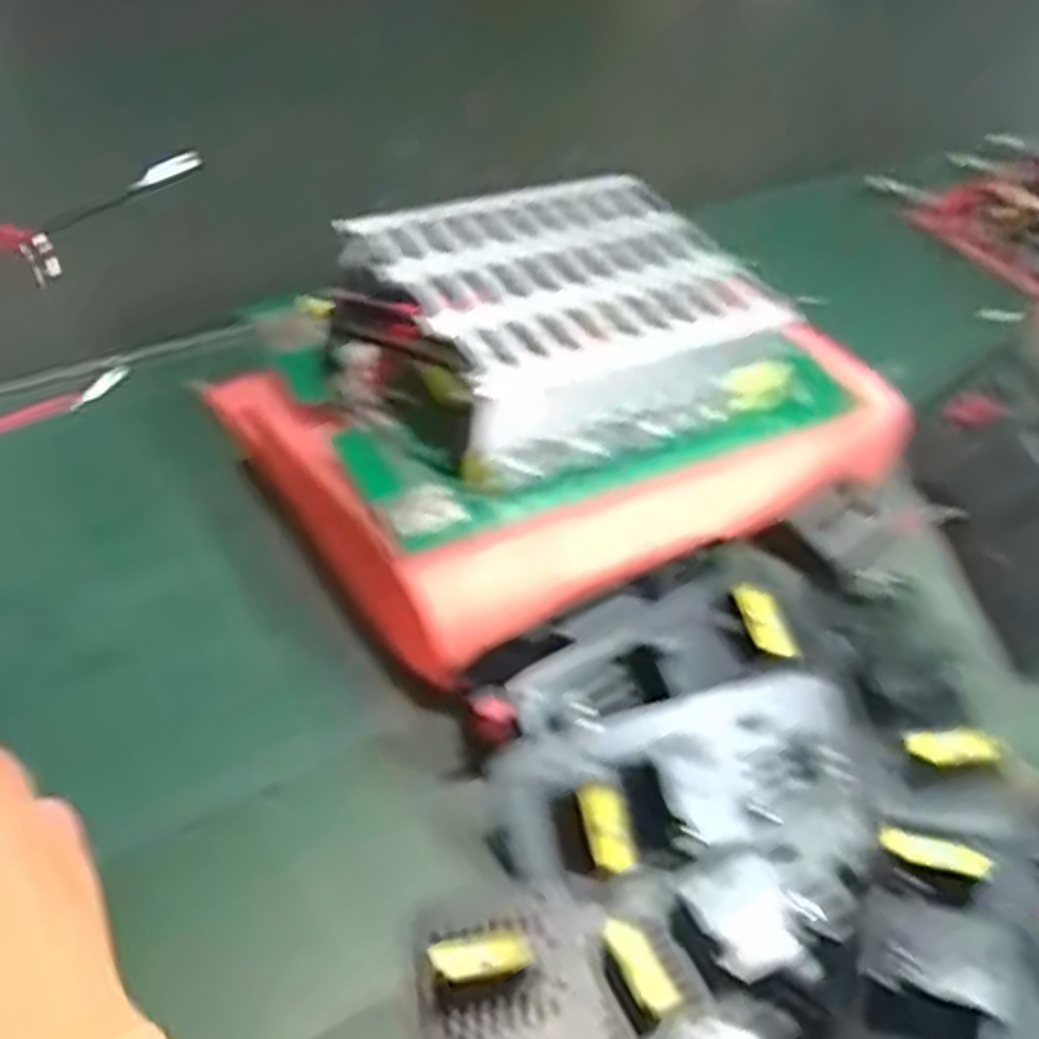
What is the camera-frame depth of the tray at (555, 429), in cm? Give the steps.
Edges: (366, 626), (882, 375)
Physical span across the line of sight ≈ 27.7 cm
Apparent span = √((882 - 366)² + (626 - 375)²) = 574 px
Focal length ≈ 1110 px
Distance = focal length × physical span / apparent span = 1110 × 27.7 / 574 = 53.6 cm
